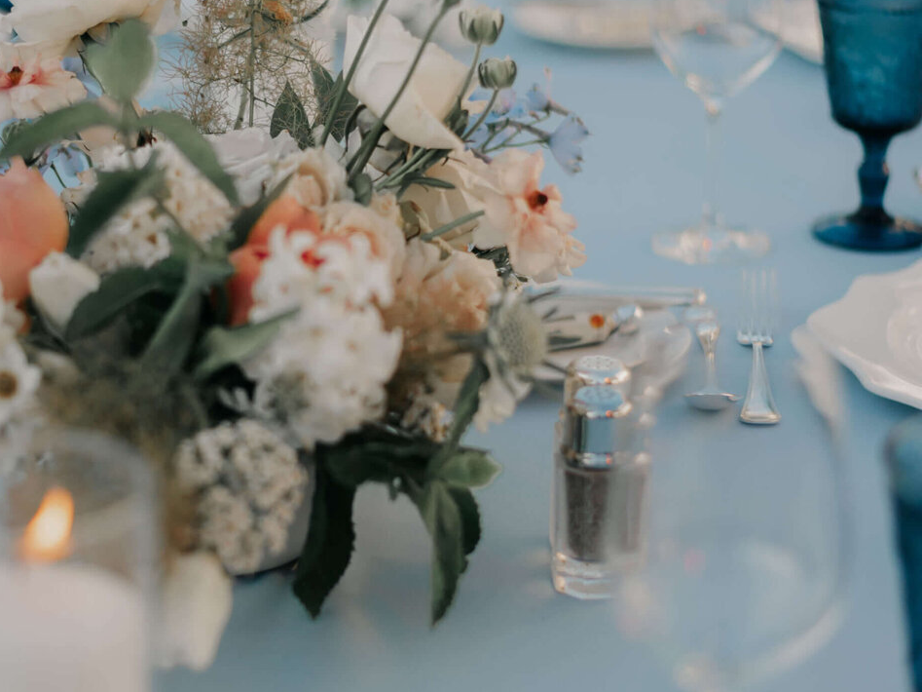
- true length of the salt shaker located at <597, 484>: 4.1 inches
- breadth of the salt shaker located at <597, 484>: 1.6 inches
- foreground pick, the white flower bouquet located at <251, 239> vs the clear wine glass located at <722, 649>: the clear wine glass
